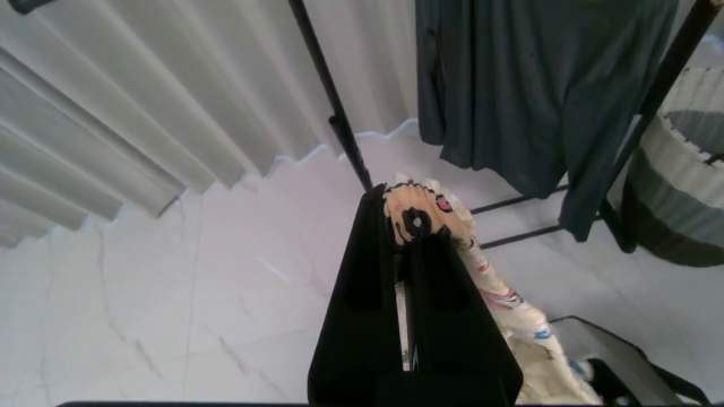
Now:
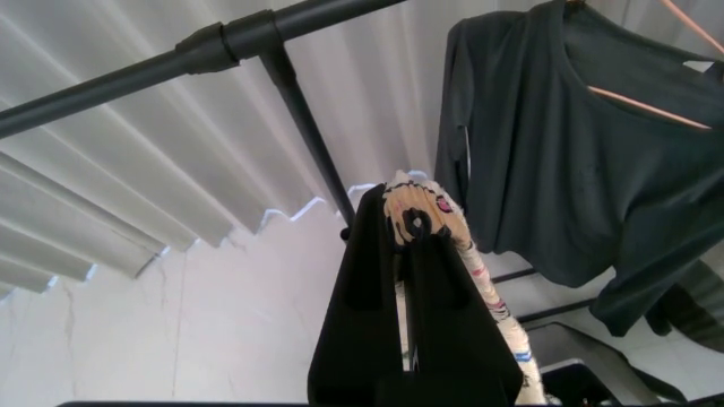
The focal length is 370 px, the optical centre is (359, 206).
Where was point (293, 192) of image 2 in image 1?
[300, 137]
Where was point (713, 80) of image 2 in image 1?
out of view
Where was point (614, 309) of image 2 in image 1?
[574, 210]
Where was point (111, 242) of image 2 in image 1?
[138, 181]
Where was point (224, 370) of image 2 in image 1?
[236, 292]
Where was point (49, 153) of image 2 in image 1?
[89, 85]
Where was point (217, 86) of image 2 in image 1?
[233, 26]
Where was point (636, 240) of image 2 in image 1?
[573, 120]
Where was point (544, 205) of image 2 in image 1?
[504, 102]
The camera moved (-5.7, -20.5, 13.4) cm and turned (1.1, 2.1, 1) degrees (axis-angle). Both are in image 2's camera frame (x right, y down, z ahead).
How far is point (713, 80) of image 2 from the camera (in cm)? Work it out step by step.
Same point in image 1: out of view, so can't triangulate
Depth ~ 35.8 cm
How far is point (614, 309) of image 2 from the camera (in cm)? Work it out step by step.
Same point in image 1: (574, 210)
Lens distortion: small
With the camera's turn undone = (574, 210) rotated by (-1.1, -2.1, -1) degrees = (556, 213)
Shift in y = 213 - 309 = -96 px
Pixels from centre = 213 - 206 = 7 px
Depth = (focal length * move down - pixels from centre * move ahead) / shift = (370 * (-20.5) - 7 * 13.4) / (-96) = (-7585 - 93.8) / (-96) = -7678.8 / (-96) = 80.0 cm
